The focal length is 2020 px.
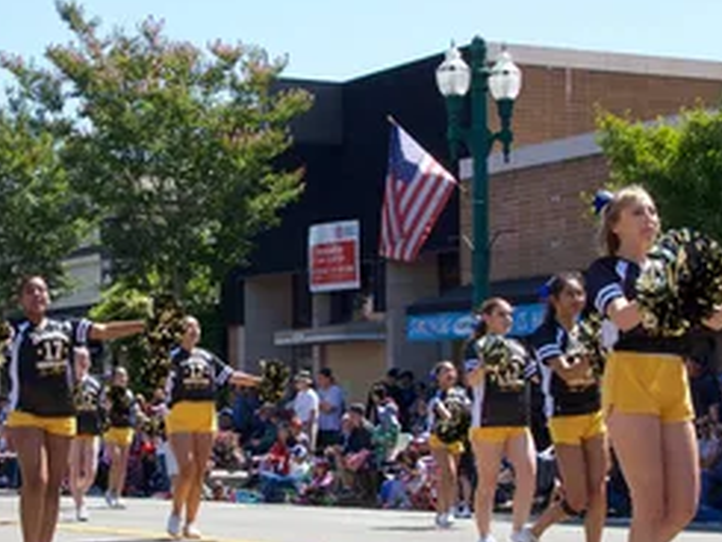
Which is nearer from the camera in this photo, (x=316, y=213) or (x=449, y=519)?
(x=449, y=519)

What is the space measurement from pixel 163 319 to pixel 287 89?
91.0 feet

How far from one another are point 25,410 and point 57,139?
1118 inches

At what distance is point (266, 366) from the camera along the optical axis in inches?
709

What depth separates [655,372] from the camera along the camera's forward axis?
29.5ft

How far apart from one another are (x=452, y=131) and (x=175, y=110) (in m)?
13.9

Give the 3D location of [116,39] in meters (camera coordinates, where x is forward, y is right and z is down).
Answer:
(39.59, -4.82, -4.56)

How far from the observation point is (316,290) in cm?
4282

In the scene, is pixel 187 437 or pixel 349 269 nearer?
pixel 187 437

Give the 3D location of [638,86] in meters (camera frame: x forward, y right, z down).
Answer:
(41.14, 5.56, -3.71)

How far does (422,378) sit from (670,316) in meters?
31.2

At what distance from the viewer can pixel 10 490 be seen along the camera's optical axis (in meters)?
34.8

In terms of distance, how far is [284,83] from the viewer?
4337cm

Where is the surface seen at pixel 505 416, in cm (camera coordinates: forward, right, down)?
(1464, 104, 105)

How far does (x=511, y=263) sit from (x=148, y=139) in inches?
294

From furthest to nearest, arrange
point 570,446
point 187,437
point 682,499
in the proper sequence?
1. point 187,437
2. point 570,446
3. point 682,499

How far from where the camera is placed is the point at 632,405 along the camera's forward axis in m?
8.97

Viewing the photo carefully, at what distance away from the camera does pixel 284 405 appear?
33455 millimetres

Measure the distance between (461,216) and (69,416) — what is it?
26.2 metres

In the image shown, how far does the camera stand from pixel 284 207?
44.6 m

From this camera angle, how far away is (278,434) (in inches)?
1225

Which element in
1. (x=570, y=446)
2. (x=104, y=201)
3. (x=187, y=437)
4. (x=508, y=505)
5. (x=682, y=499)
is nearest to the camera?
(x=682, y=499)

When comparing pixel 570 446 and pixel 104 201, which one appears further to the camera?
pixel 104 201
